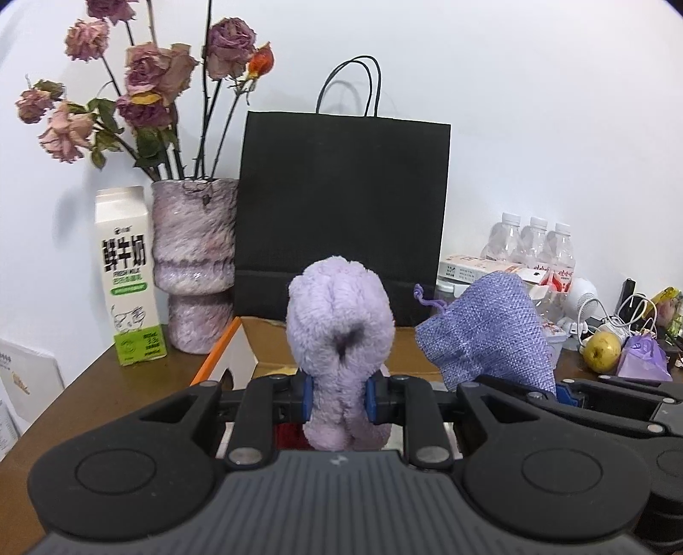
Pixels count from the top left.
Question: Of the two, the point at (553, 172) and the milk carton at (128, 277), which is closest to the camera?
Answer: The milk carton at (128, 277) is the nearer one.

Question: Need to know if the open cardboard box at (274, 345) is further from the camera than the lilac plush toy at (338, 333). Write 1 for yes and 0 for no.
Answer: 1

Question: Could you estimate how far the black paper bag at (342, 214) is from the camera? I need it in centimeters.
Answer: 37.2 cm, roughly.

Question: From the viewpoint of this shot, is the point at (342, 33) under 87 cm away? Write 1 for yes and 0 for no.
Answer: 1

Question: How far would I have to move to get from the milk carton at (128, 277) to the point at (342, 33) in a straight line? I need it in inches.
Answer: It's about 19.0 in.

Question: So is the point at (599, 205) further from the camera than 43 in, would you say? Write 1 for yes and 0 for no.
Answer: 0

